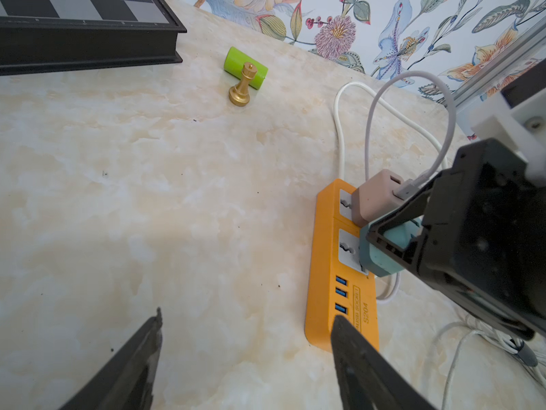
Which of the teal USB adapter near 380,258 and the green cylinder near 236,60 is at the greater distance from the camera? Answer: green cylinder
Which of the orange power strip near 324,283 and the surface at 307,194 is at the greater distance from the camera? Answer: surface at 307,194
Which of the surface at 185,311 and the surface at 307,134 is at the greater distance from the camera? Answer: surface at 307,134
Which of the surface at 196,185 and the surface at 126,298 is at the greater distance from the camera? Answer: surface at 196,185
